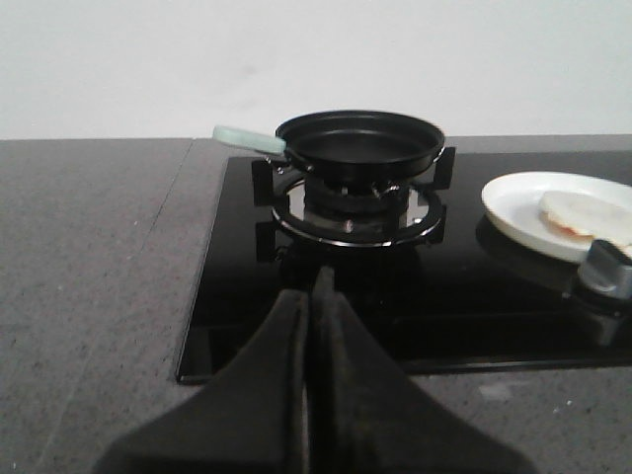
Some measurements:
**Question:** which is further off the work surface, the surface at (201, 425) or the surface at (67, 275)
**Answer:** the surface at (201, 425)

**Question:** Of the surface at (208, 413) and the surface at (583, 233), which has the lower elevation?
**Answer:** the surface at (583, 233)

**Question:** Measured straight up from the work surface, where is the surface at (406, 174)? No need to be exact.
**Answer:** 7 cm

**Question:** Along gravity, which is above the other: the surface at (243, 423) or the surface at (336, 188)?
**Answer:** the surface at (243, 423)

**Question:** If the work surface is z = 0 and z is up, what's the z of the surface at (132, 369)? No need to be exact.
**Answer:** 0 cm

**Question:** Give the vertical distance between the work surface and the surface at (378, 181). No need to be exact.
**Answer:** 7 cm

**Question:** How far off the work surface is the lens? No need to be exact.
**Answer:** 23 cm

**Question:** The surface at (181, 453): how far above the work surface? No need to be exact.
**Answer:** 18 cm

